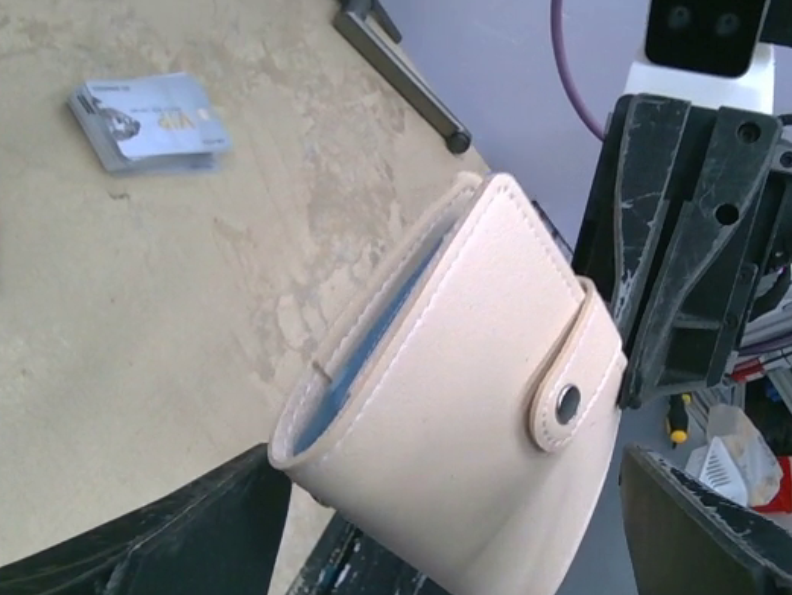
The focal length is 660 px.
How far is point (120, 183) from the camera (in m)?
0.435
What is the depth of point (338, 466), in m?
0.114
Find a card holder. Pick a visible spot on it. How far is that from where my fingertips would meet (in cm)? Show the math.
Where the fingertips would meet: pixel (450, 454), depth ≈ 14.8 cm
Card holder: pixel (446, 432), depth ≈ 13.1 cm
Forward = object depth - fingertip depth = 13.1 - 14.8 = -1.7 cm
Right of the fingertips ≈ 0.0 cm
Down from the fingertips ≈ -0.7 cm
Straight-line distance = sqrt(forward^2 + right^2 + down^2) = sqrt((-1.7)^2 + 0.0^2 + (-0.7)^2) = 1.8 cm
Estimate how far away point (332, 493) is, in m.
0.117
